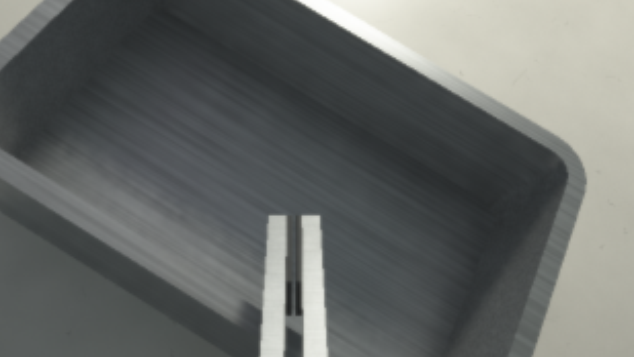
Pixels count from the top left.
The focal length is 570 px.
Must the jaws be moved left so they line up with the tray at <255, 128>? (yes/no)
yes
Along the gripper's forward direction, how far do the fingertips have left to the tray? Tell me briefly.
0.067 m ahead.
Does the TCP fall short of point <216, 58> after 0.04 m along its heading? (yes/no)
yes
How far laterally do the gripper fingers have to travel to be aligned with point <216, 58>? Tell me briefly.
Approximately 0.031 m to the left.
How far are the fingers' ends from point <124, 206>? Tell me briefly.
approx 0.069 m
